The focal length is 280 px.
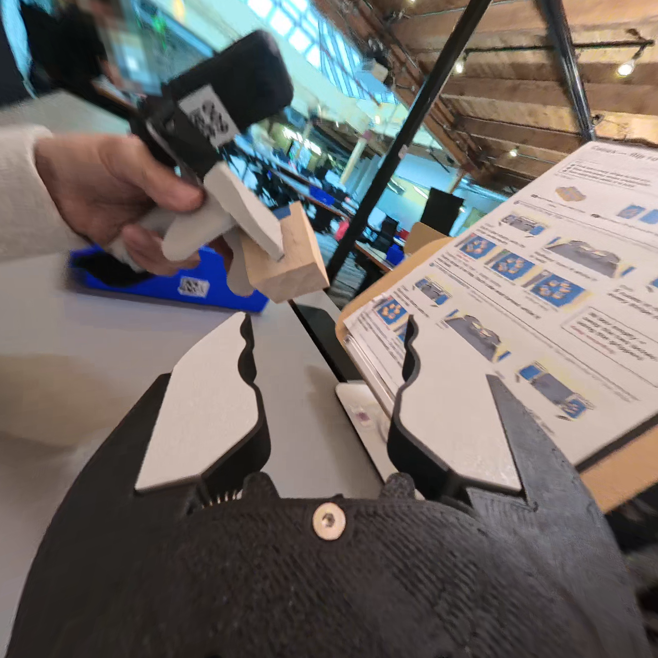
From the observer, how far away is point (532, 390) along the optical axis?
26.5 cm

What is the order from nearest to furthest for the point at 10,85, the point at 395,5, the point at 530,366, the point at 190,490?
the point at 190,490 < the point at 530,366 < the point at 10,85 < the point at 395,5

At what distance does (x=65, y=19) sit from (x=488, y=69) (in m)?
5.135

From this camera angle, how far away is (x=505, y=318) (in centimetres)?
31.2

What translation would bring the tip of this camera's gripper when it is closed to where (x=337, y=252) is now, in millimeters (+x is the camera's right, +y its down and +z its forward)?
(27, -258, 809)

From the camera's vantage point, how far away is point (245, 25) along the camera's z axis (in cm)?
483.9

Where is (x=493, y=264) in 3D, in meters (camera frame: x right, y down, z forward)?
(0.212, -0.083, 0.356)

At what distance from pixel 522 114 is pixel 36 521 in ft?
22.048

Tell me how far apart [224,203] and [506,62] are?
19.065ft

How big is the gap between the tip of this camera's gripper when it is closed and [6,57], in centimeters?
136.8

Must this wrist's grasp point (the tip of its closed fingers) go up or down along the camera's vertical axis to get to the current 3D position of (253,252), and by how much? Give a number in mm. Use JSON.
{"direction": "up", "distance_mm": 35}

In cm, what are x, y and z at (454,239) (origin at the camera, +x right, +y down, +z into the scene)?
(18.6, -13.2, 40.7)

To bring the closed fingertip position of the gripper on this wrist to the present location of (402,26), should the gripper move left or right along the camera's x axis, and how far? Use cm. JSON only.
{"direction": "right", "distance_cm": 112.3}

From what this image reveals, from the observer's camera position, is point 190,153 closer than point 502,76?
Yes

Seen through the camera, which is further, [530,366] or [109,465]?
[530,366]

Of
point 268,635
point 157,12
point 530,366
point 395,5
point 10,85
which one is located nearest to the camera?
point 268,635

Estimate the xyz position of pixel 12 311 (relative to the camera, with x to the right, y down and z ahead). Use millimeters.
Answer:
(-335, -18, 292)

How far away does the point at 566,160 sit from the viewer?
39.1cm

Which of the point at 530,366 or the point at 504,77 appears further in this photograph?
the point at 504,77

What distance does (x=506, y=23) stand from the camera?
3071 mm

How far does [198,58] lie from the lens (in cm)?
391.1

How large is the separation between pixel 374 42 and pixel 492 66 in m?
1.828

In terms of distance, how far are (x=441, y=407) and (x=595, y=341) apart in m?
0.288

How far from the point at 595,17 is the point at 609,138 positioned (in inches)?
83.59

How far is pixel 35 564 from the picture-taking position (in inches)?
1.88

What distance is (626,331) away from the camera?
0.254 meters

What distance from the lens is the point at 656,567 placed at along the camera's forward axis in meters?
1.432
